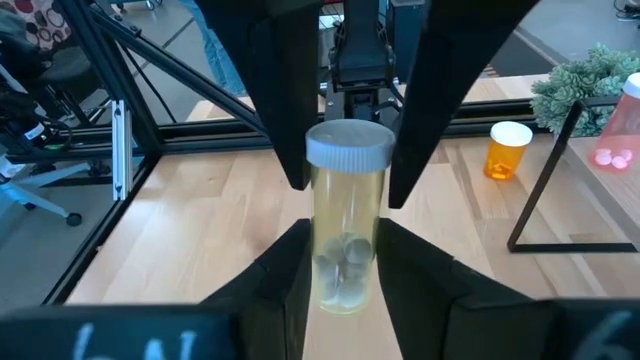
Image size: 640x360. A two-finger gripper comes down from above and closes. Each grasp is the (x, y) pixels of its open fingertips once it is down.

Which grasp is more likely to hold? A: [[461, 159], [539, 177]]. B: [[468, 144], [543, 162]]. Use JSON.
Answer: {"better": "B", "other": "misses"}

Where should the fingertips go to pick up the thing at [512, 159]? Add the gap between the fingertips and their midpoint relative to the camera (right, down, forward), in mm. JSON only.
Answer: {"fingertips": [[478, 144], [533, 157]], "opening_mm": 65, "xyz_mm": [239, -34, 414]}

